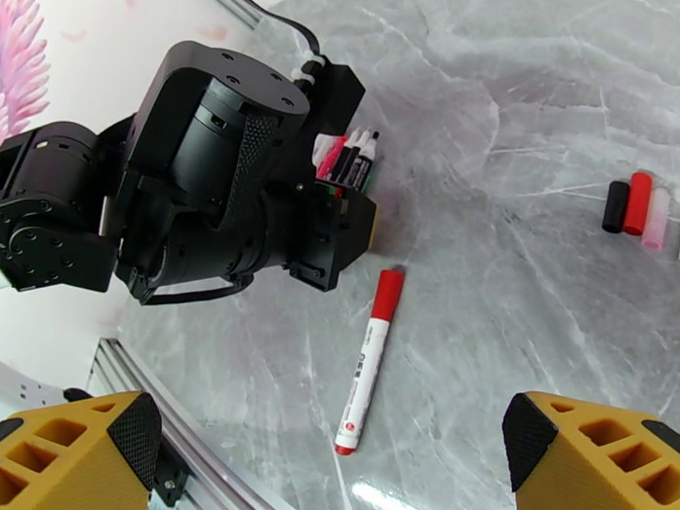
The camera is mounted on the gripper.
Prompt: keeping the gripper still, which horizontal direction in the frame should the short red plastic cap at x=640, y=193 go to line up with it?
Response: left

Prompt: How should the gripper move sideways to line up with the pink cap at x=654, y=235: to the left or to the right?
Response: right

Prompt: Does pushing the gripper 20 cm ahead make its fingertips undershoot the short red plastic cap at x=640, y=193? (Y/N)
Response: N

